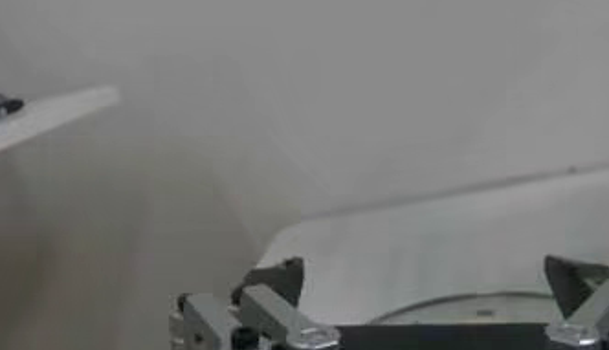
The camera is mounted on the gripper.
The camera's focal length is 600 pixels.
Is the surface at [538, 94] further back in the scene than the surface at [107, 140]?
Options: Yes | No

No

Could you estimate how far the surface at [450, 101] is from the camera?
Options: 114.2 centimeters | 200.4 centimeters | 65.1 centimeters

65.1 centimeters

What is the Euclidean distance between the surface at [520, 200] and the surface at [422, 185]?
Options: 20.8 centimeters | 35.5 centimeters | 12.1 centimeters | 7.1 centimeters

12.1 centimeters

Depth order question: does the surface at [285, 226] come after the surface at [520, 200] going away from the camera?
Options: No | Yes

Yes

